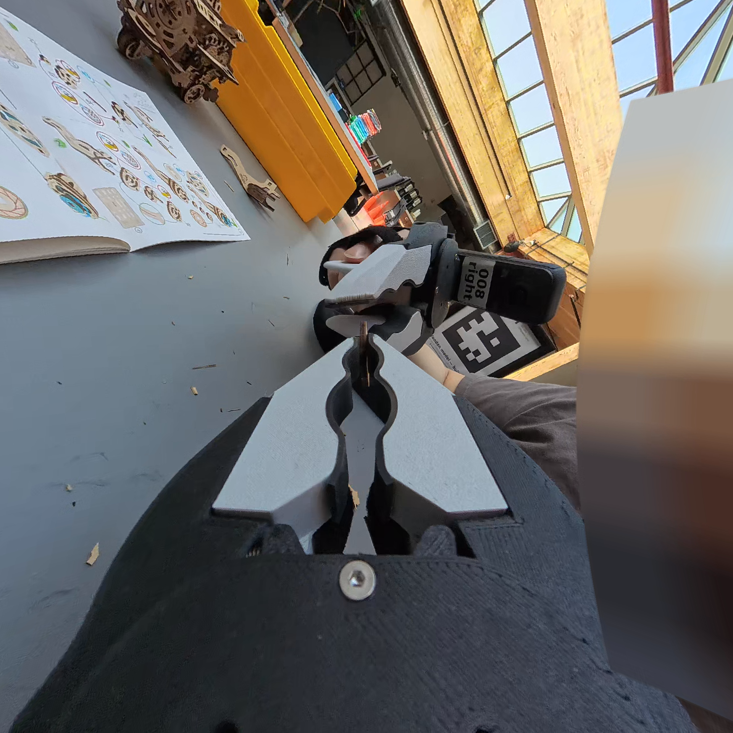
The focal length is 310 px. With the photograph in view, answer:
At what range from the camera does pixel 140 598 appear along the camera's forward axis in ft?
0.170

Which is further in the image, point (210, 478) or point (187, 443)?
point (187, 443)

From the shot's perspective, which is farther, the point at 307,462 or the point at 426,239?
the point at 426,239

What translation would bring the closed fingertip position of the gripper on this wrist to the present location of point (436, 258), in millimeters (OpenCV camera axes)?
(53, -65, 75)

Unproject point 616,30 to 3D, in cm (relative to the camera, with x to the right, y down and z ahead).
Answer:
(313.9, -421.8, 386.3)

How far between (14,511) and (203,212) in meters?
0.238

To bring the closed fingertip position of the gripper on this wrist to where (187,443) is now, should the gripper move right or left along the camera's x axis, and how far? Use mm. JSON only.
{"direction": "left", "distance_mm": 88}

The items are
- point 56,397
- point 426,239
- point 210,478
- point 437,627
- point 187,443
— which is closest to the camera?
point 437,627

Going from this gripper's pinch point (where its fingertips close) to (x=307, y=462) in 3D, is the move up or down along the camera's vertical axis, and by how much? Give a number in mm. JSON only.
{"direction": "down", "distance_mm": 38}

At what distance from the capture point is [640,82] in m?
4.106

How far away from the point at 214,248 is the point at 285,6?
7.444 metres

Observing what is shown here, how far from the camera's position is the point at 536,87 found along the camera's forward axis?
4980mm

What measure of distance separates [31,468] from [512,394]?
0.448 metres

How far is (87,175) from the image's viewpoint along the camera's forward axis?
171 mm

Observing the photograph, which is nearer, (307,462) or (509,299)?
(307,462)

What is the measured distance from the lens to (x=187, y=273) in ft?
0.689

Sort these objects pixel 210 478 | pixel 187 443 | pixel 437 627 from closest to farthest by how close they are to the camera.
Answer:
pixel 437 627
pixel 210 478
pixel 187 443

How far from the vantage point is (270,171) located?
0.456m

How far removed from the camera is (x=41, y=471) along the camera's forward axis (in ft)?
0.339

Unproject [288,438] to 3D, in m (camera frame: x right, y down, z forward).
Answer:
(-0.021, 0.019, 0.081)

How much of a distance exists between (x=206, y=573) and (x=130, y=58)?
0.426m

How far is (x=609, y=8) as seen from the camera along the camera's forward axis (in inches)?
149.06

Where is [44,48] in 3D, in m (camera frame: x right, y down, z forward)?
(-0.193, -0.190, 0.184)

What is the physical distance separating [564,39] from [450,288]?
15.597 feet

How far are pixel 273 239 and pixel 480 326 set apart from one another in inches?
25.39

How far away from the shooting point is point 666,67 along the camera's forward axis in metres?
3.158

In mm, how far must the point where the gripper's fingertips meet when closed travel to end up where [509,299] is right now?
148
